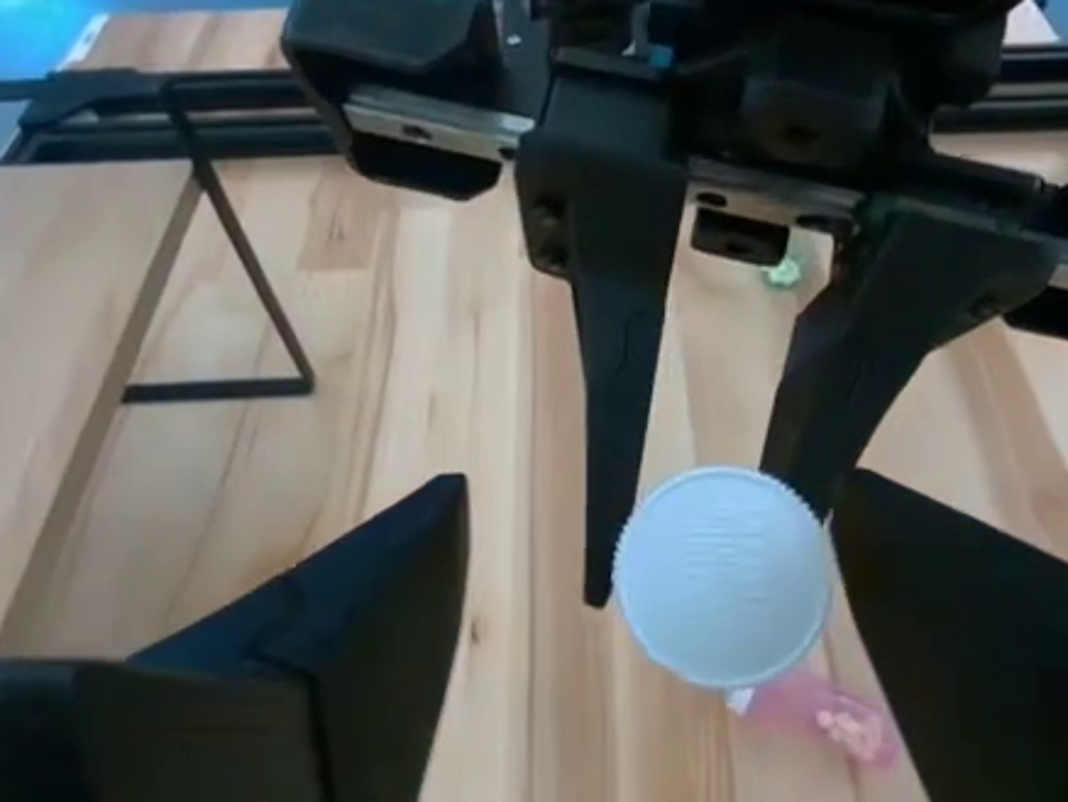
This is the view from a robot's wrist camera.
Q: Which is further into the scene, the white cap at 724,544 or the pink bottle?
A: pink bottle
